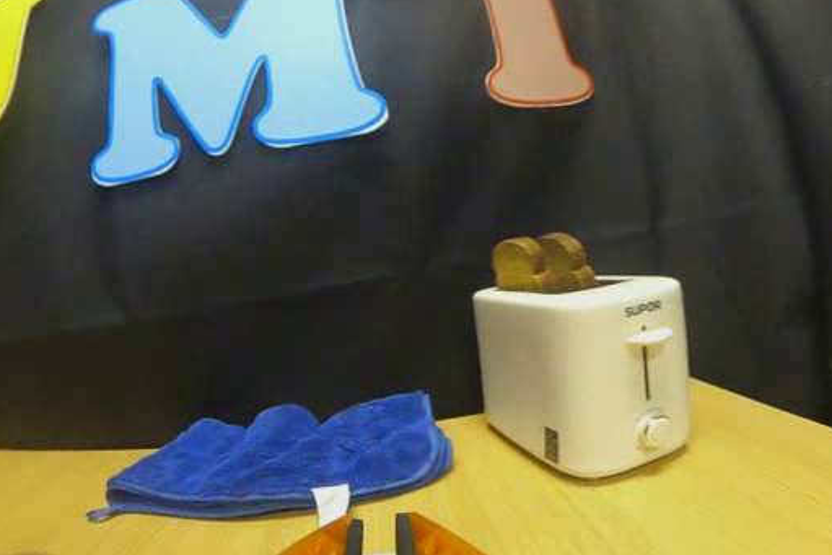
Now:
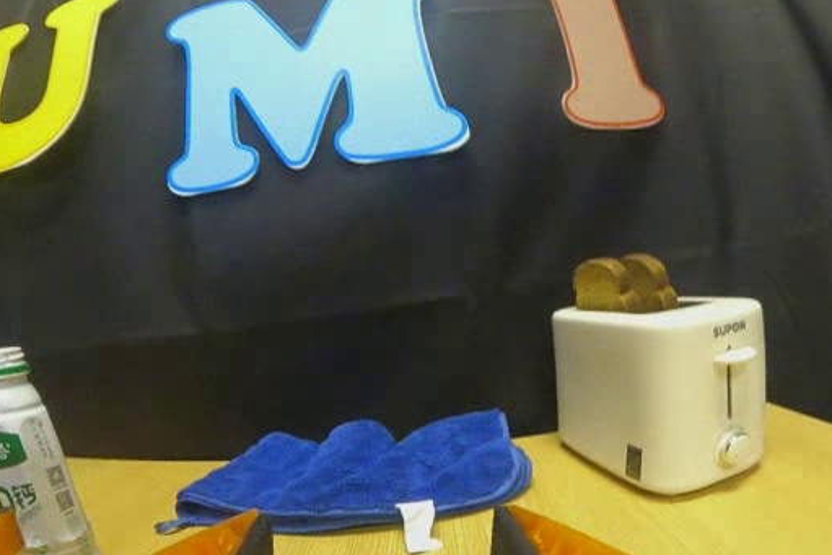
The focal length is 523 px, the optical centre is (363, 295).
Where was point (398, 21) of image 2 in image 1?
[319, 6]
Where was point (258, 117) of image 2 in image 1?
[178, 106]
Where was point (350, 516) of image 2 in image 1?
[267, 501]
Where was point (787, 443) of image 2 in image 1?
[716, 424]
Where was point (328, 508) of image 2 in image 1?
[245, 493]
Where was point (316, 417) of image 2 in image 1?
[245, 402]
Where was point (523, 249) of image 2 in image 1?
[446, 231]
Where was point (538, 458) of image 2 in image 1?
[461, 440]
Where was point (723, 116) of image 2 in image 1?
[655, 93]
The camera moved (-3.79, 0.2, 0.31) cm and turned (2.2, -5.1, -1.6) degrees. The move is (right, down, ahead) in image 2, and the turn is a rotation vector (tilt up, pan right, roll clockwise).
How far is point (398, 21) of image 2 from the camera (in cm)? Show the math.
Match in image 1: (319, 6)
Lens distortion: too large to triangulate
Depth ≈ 62.8 cm
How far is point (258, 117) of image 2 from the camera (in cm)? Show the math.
Match in image 1: (178, 106)
Lens distortion: too large to triangulate
Depth ≈ 62.1 cm
